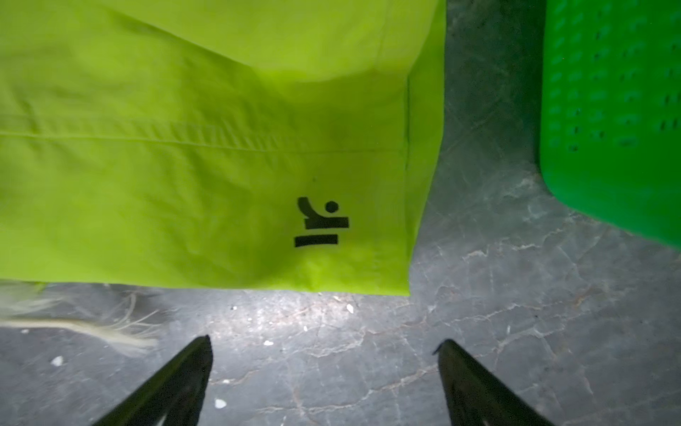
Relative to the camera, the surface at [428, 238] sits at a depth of 5.9 inches.
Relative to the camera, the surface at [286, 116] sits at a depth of 5.1 inches.
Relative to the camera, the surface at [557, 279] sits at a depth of 6.1 inches.
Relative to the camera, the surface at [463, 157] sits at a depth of 5.7 inches.
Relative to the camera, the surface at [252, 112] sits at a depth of 4.8 inches.
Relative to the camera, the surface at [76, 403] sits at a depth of 6.6 inches.
